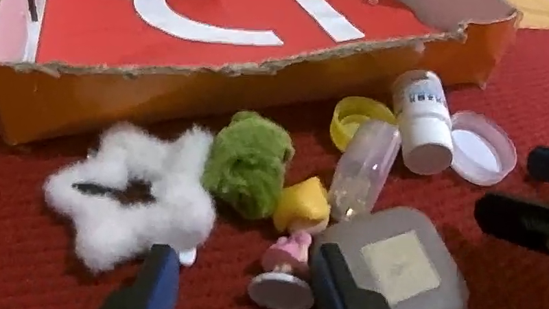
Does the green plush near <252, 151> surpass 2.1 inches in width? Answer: nope
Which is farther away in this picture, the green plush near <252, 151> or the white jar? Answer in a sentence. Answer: Of the two, the green plush near <252, 151> and the white jar, the farther is the white jar.
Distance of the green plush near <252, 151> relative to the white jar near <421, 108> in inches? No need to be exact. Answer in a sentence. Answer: The green plush near <252, 151> lies at a distance from the white jar near <421, 108> of about 3 inches.
